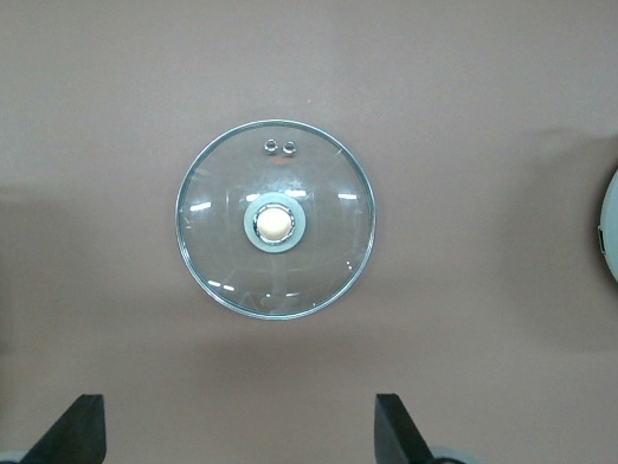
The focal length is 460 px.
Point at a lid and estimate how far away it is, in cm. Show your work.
Pixel: (275, 201)
Endpoints: (275, 120), (275, 319)
Size in the image = 319 - 120 = 199 px
Actual size ~ 23.9 cm
Depth = focal length * actual size / size in the image = 460 * 23.9 / 199 = 55.2 cm
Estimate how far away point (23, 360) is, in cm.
57.6
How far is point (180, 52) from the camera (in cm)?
53.8
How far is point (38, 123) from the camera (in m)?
0.549
